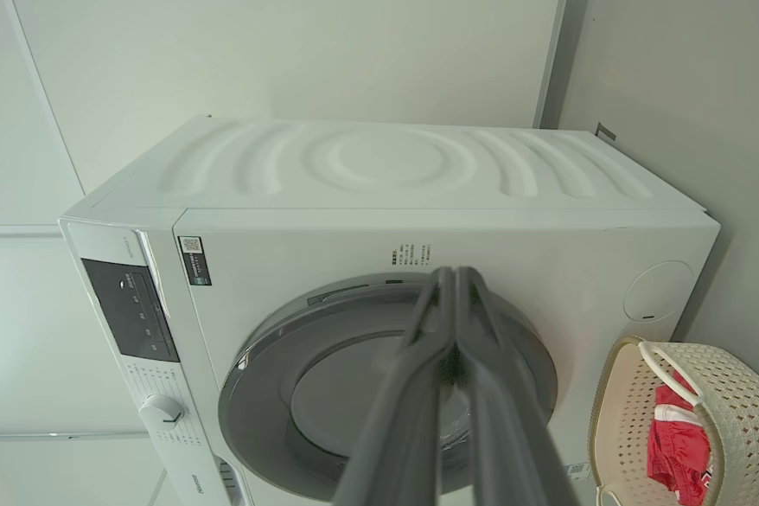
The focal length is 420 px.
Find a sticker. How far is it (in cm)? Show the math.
Pixel: (188, 240)
Endpoints: (189, 236), (201, 284)
Span in pixels = √((201 - 189)² + (284 - 236)²) = 49 px
Physical span ≈ 5.8 cm
Distance = focal length × physical span / span in pixels = 420 × 5.8 / 49 = 49.7 cm
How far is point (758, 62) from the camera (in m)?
0.511
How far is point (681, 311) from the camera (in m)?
0.576
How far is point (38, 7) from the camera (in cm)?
89.3
